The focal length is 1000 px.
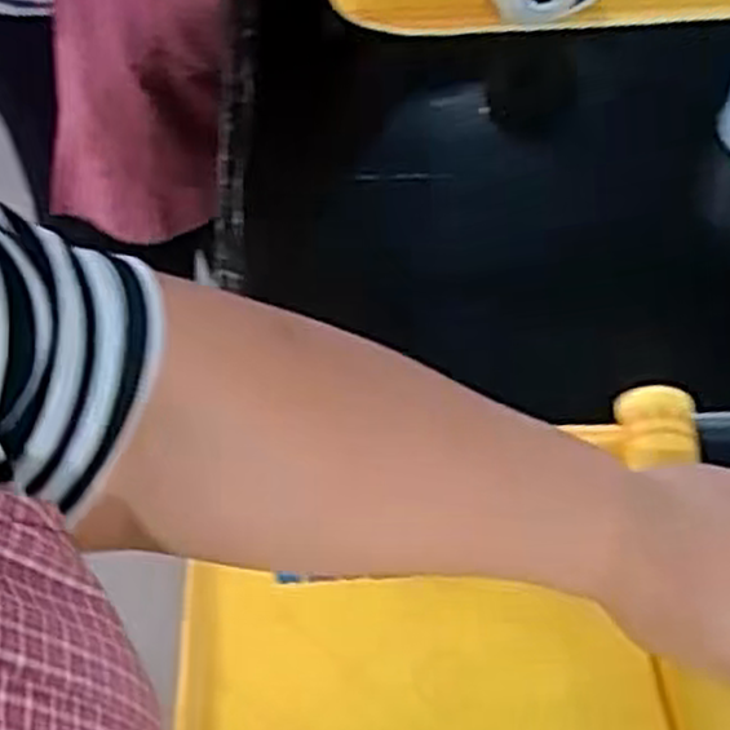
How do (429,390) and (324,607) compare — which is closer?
(429,390)

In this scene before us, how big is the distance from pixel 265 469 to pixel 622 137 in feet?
1.301

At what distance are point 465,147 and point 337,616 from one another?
1.135 feet

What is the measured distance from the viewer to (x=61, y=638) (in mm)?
254

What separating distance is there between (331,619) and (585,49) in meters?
0.461

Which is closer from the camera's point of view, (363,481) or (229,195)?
(363,481)

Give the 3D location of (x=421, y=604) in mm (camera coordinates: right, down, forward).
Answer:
(27, 114, 475)

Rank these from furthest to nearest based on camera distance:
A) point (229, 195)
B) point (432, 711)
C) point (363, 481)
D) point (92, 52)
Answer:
point (92, 52) → point (229, 195) → point (432, 711) → point (363, 481)

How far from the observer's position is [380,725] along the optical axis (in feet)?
1.490

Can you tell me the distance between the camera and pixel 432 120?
2.260 feet

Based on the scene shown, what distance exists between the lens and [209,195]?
939 mm

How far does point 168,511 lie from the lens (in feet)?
1.179

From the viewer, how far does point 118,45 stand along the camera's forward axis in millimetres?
825

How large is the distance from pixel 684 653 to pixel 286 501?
0.183m

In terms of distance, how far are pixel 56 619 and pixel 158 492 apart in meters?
0.100

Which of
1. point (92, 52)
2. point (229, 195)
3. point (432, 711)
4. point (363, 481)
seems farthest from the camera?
point (92, 52)

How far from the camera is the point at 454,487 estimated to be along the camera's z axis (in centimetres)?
39.1

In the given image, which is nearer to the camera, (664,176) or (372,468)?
(372,468)

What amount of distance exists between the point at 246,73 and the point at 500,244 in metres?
0.223

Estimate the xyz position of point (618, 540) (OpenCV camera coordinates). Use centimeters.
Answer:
(10.0, 7.0, 40.1)

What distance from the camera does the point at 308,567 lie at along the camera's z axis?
39.8cm

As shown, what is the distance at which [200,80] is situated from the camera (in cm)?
83.5

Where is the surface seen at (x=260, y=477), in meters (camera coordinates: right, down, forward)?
(-0.039, 0.042, 0.369)
